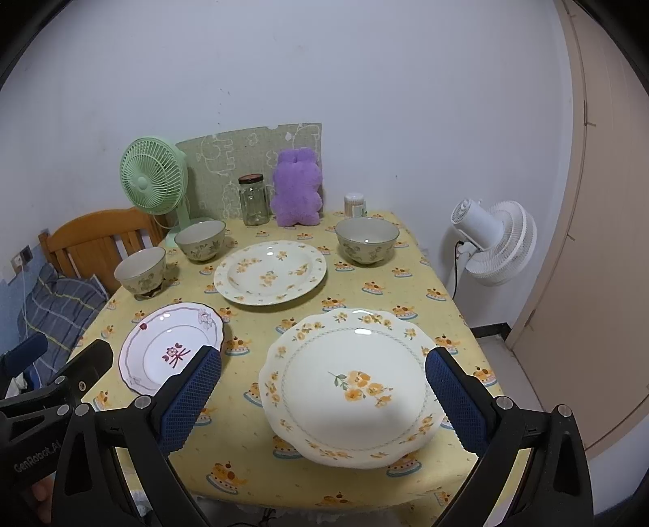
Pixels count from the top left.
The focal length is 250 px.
Depth to the surface at [427, 415], please. Report lengths in m. Reply in plain English.
The camera is 0.214 meters from the surface at [427, 415].
depth from camera for the surface at [501, 332]
Report lengths in m. Reply in plain English.
Roughly 1.161 meters from the viewpoint.
How far is the surface at [158, 365] to the surface at [417, 386]? Report lengths in m. Reply in plain English.
Roughly 0.346 meters in a straight line.
